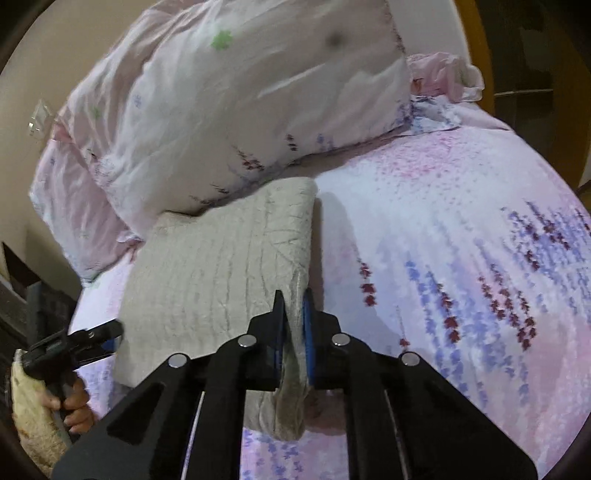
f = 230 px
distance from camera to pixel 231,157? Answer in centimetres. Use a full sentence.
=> From where the picture was taken, pixel 231,157 is about 25.2 centimetres away.
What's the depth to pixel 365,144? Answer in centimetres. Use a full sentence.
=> Pixel 365,144 lies at roughly 27.6 centimetres from the camera.
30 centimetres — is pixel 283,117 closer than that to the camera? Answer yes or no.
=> Yes.
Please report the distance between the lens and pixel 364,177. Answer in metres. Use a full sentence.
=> From where the picture was taken, pixel 364,177 is about 0.241 metres away.
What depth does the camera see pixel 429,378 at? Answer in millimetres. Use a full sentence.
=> The depth of pixel 429,378 is 54 millimetres.
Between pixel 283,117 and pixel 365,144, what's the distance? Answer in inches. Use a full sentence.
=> The distance separating pixel 283,117 and pixel 365,144 is roughly 4.7 inches.
